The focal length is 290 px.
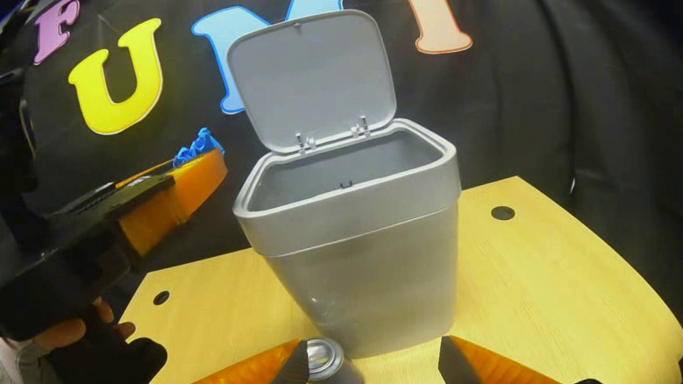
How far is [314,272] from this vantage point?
24.5 centimetres

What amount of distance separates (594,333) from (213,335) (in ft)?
2.18

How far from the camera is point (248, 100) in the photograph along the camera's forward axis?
0.33 m

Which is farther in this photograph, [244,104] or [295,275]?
[244,104]

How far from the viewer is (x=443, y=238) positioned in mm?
244

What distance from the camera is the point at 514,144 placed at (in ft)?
2.10

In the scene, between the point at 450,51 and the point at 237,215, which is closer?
the point at 237,215

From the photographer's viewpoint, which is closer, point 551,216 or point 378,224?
point 378,224

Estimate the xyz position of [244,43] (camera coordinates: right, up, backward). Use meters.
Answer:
(-0.126, 0.213, -0.288)

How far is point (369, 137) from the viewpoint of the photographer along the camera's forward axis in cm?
37.1

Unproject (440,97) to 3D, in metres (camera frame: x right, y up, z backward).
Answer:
(0.225, 0.260, -0.600)

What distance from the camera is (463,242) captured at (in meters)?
0.50

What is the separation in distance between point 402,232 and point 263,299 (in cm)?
39.8

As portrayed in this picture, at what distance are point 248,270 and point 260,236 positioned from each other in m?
0.43

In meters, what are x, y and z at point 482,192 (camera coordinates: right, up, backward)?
(0.350, 0.006, -0.636)

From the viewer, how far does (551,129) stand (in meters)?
0.61

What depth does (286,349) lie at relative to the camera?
0.12 meters

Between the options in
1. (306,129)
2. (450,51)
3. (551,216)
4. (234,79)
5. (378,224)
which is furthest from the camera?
(450,51)

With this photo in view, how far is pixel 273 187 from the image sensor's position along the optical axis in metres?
0.37

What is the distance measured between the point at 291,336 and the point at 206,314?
0.22m

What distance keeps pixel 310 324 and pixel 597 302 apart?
0.49 meters

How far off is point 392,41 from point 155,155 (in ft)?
2.01

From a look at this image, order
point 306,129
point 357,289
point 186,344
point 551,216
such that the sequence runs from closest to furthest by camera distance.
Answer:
point 357,289 → point 306,129 → point 186,344 → point 551,216
